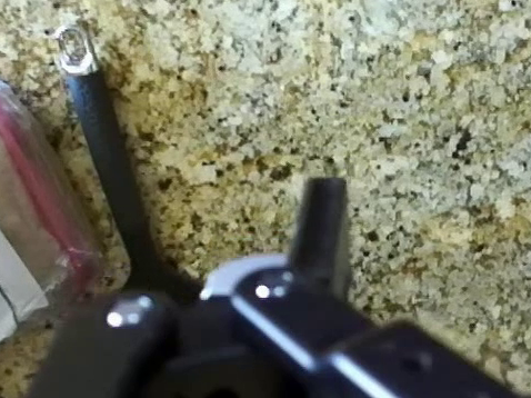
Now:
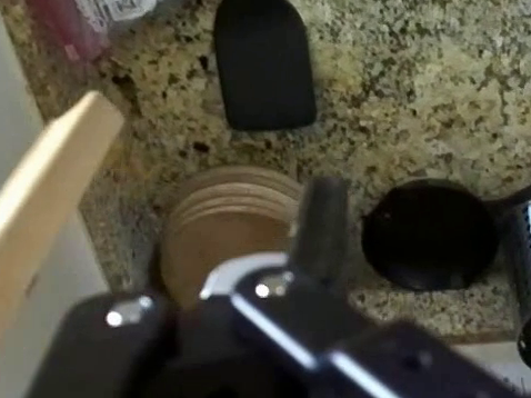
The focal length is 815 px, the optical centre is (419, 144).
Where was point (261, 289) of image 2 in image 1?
on the gripper
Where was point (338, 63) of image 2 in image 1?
hidden
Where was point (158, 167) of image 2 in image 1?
out of view
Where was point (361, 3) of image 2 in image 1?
hidden
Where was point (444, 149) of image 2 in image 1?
out of view
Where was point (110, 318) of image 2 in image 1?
on the gripper
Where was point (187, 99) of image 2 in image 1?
out of view
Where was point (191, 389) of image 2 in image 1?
on the gripper
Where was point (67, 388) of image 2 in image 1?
on the gripper
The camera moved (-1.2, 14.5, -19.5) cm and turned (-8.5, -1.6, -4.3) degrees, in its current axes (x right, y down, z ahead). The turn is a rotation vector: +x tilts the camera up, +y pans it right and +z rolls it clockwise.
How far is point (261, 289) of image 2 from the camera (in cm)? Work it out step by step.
Same point in image 1: it moves with the camera, so can't triangulate
Estimated depth ≈ 11.3 cm
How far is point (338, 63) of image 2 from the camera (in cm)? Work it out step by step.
Same point in image 1: hidden, so can't triangulate
Estimated depth ≈ 84.6 cm
